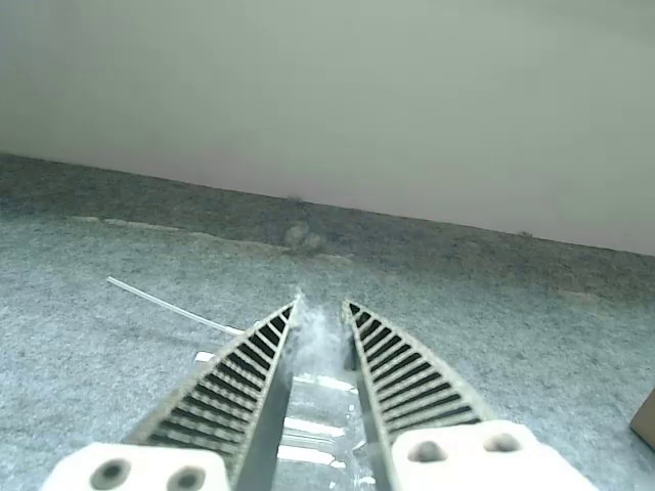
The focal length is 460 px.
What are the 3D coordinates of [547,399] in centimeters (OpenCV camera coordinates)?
(14.0, 9.9, 29.6)

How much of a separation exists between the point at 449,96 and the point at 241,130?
197 mm

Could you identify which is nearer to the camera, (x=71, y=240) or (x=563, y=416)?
(x=563, y=416)

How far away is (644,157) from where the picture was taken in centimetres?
43.6

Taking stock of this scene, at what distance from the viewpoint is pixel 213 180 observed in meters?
0.47

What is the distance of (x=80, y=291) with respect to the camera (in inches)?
12.48

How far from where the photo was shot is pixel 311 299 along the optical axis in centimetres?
34.6

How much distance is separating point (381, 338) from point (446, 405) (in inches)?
1.16

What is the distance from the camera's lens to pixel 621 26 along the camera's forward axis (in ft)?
1.24

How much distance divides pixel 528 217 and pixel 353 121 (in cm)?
20.7

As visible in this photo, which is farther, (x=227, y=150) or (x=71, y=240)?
(x=227, y=150)

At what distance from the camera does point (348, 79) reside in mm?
414

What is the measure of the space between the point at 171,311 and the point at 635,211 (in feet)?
1.47

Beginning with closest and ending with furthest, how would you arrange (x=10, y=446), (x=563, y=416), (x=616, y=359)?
(x=10, y=446) < (x=563, y=416) < (x=616, y=359)

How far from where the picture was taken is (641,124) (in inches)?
16.53

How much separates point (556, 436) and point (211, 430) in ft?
0.83

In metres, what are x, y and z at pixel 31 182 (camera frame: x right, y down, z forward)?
(-0.275, -0.057, 0.430)

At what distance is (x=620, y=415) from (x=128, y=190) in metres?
0.44

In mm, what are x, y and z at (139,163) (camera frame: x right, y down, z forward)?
(-190, -82, 468)

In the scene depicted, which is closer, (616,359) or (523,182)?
(616,359)

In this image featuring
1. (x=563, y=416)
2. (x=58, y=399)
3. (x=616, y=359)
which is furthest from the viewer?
(x=616, y=359)

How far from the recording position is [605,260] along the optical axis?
0.47 meters

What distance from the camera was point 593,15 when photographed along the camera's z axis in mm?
376
